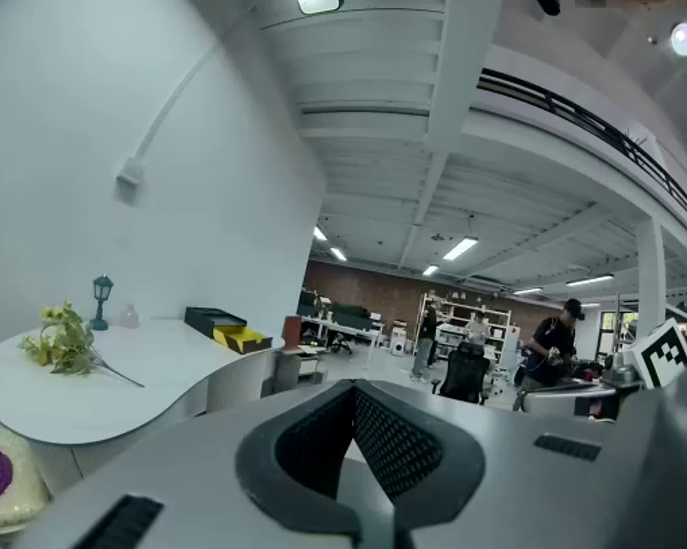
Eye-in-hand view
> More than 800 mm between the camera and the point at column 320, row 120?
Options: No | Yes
Yes
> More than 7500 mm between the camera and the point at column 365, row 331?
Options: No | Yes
No
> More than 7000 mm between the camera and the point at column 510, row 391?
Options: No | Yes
No
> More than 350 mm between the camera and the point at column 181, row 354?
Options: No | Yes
Yes
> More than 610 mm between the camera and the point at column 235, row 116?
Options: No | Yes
Yes
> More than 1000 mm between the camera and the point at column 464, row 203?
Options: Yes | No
Yes
